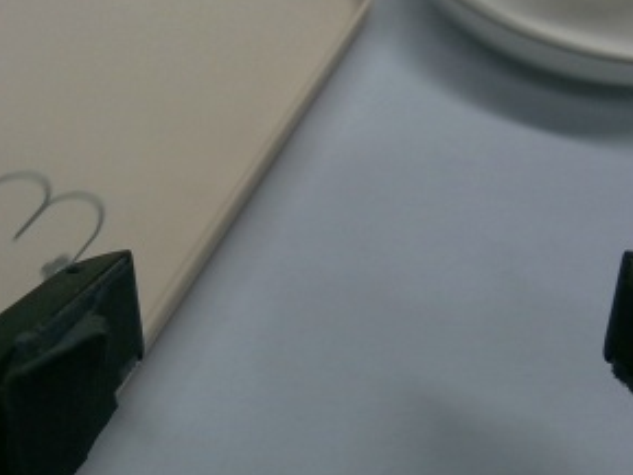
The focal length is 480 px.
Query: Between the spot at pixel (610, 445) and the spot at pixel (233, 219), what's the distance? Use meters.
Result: 0.129 meters
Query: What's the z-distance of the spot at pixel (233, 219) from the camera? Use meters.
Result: 0.161 meters
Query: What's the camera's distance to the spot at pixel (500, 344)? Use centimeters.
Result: 13.9 centimeters
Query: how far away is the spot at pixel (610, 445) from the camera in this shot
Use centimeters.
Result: 12.5 centimeters
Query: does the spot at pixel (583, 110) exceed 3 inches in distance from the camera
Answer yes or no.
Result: yes
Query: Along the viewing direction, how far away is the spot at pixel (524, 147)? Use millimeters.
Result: 179 millimeters
